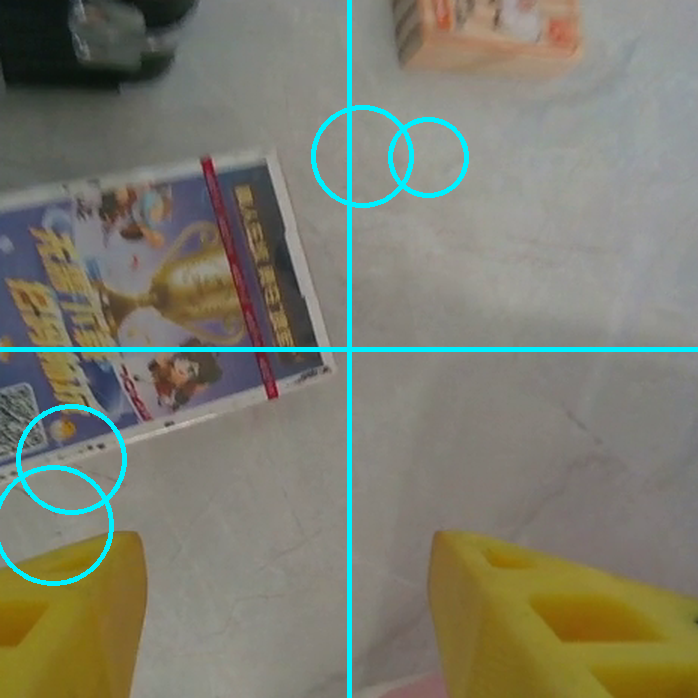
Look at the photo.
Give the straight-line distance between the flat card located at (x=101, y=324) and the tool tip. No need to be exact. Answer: 68 mm
